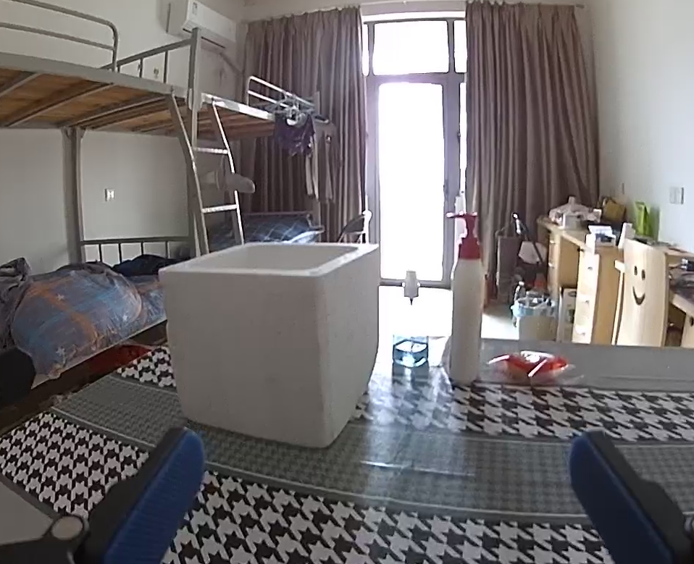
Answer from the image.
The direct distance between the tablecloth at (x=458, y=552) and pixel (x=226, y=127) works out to 3.236 m.
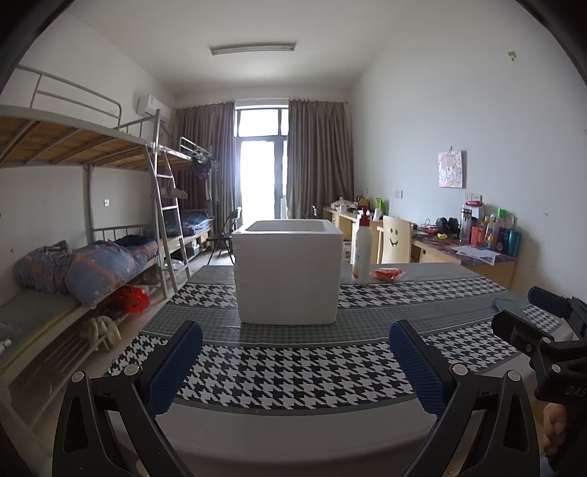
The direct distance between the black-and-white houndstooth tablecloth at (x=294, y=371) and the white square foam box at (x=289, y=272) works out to 0.150 m.
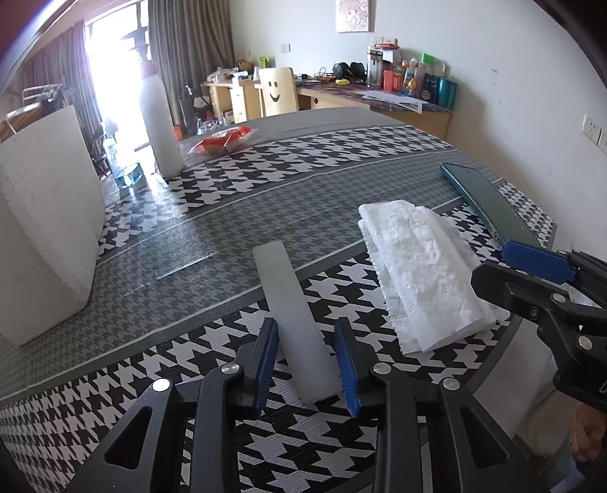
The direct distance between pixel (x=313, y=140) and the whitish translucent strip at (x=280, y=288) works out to 0.265 m.
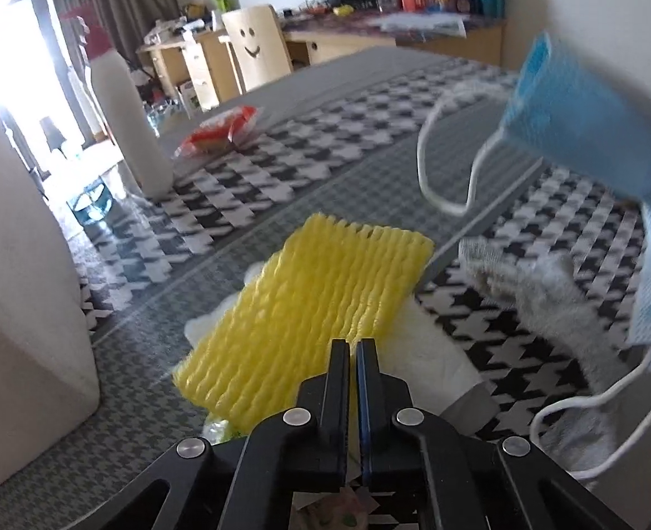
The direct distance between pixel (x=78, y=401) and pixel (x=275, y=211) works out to 0.183 m.
